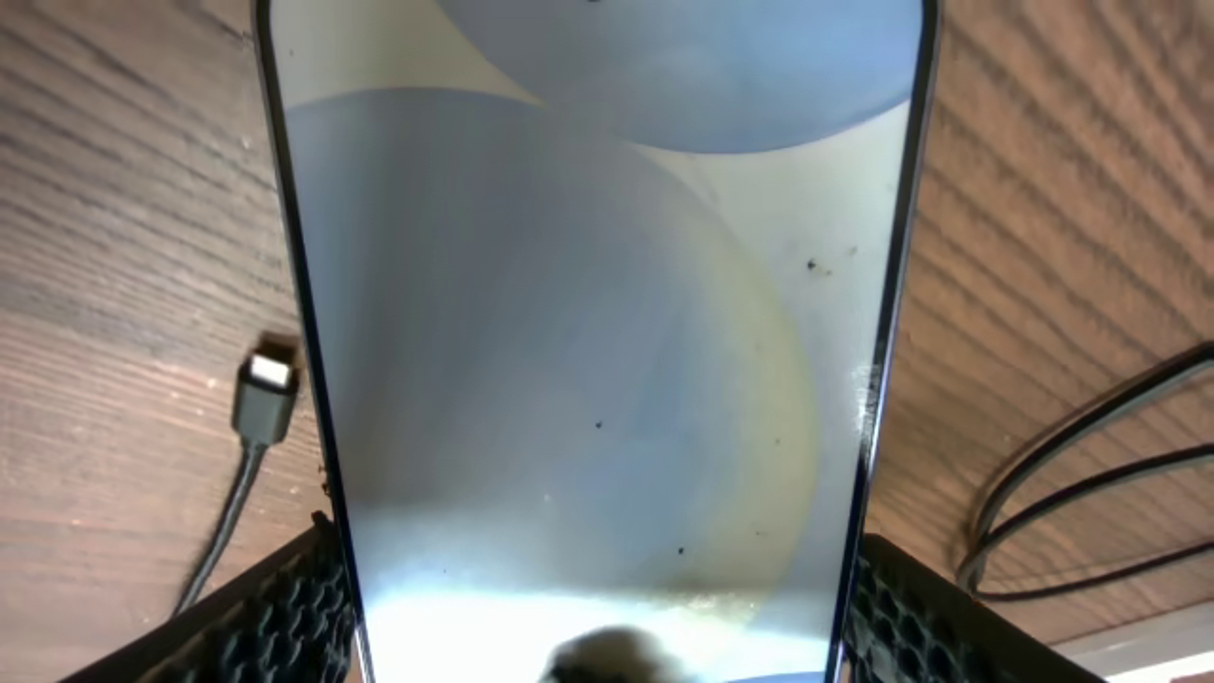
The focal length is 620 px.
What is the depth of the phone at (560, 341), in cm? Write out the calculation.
True span ≈ 7.6 cm
Edge pixels: (308, 341), (894, 341)
Apparent span = 894 - 308 = 586 px
Depth = focal length × true span / apparent span = 620 × 7.6 / 586 = 8.0 cm
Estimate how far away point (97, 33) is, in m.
0.081
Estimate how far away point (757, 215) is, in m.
0.074
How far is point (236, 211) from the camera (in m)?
0.103
